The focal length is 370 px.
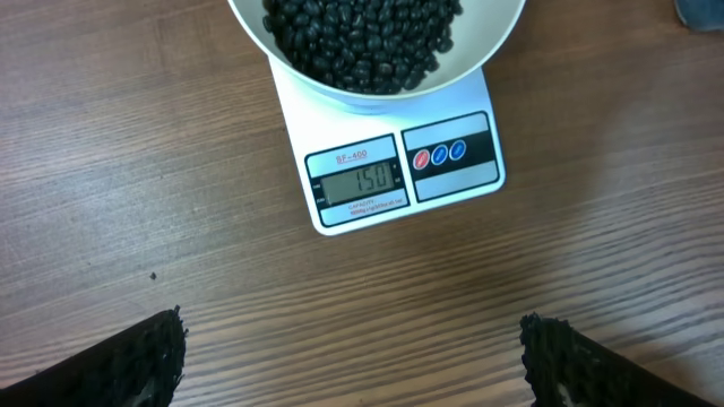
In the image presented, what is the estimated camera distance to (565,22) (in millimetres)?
306

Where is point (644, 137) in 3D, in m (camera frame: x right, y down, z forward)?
(0.240, -0.057, 0.310)

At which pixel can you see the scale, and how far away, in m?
[403,170], 0.273 m

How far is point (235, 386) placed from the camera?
0.28 metres

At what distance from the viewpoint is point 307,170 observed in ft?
0.87

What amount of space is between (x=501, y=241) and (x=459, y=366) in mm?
107

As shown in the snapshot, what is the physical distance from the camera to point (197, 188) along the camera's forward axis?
278 millimetres

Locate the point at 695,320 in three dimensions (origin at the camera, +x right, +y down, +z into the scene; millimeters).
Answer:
(284, 100, 312)

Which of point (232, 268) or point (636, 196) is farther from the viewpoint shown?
point (636, 196)

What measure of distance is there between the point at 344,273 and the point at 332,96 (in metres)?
0.14

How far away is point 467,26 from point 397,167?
0.343 feet

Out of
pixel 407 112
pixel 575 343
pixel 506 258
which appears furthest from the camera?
pixel 506 258

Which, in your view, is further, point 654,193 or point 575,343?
point 654,193

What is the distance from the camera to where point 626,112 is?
1.014 ft

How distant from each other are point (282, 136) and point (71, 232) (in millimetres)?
171

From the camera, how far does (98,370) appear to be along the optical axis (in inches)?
2.60

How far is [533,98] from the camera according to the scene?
11.90 inches

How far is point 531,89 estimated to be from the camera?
0.992 feet
